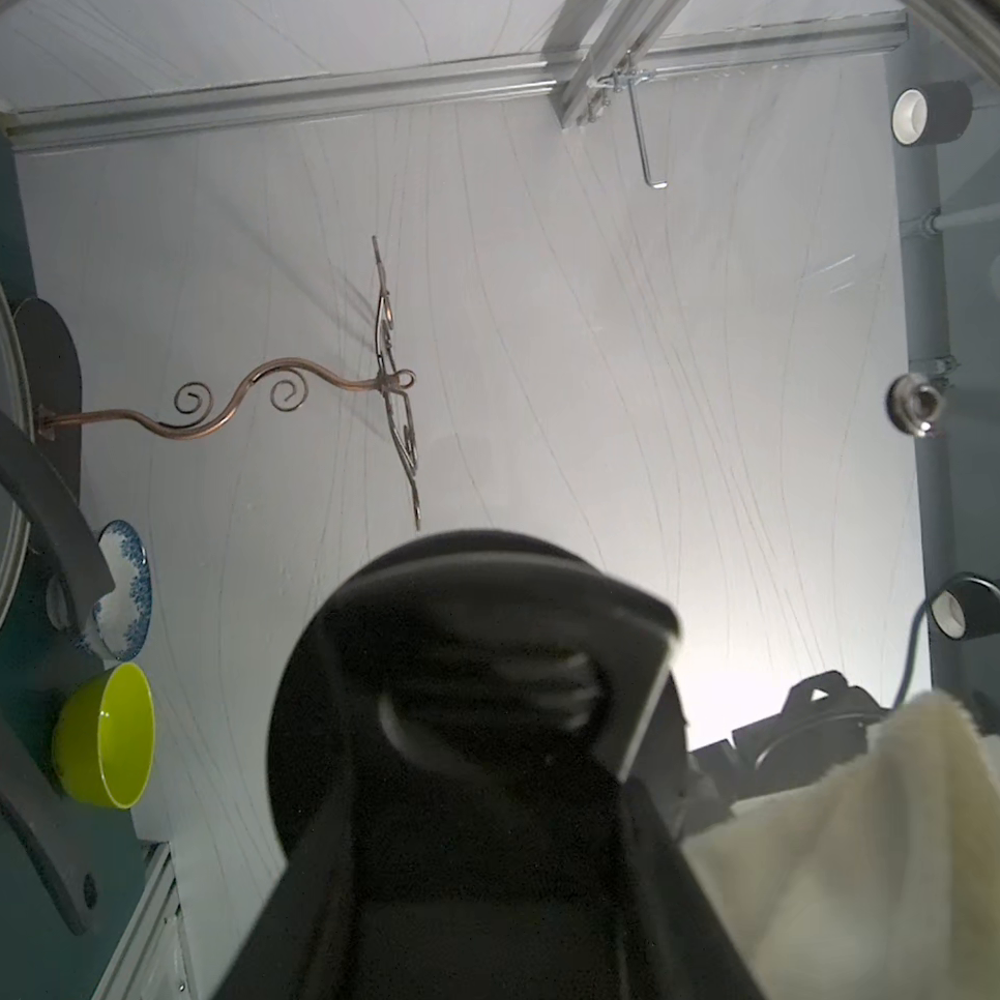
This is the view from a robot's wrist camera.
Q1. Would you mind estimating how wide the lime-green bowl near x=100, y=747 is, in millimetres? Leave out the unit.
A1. 93

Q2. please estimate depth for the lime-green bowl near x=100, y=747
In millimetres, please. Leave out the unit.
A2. 563

